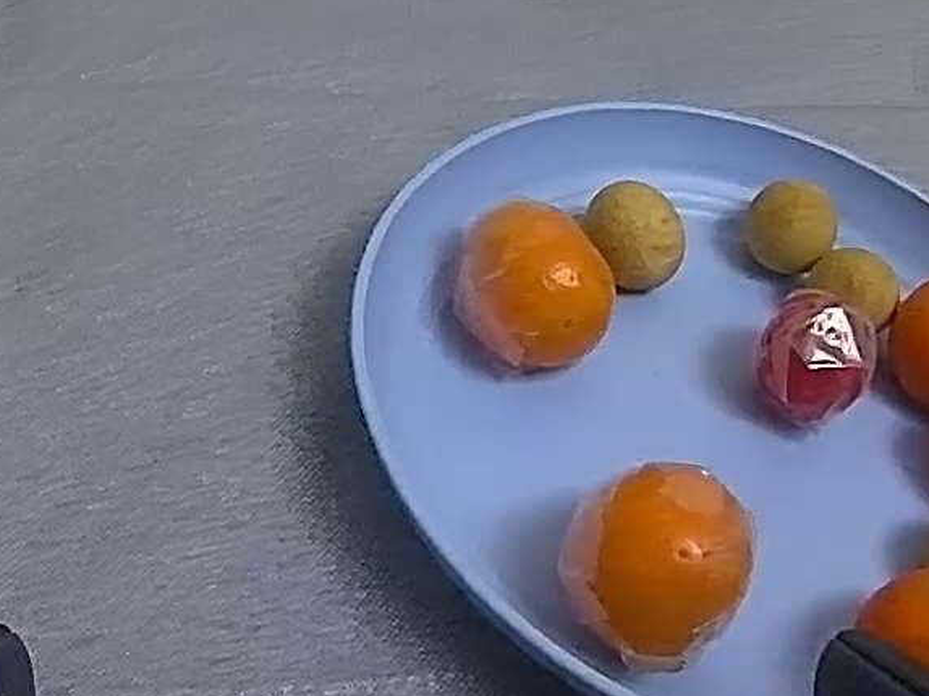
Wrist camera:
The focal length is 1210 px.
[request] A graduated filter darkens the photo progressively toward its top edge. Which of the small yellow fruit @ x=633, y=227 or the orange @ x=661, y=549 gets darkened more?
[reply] the small yellow fruit
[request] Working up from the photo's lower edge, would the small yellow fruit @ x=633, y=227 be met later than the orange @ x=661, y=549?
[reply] yes
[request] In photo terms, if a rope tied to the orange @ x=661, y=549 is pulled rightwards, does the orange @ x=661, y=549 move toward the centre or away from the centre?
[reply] away from the centre
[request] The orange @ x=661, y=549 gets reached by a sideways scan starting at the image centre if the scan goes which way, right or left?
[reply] right
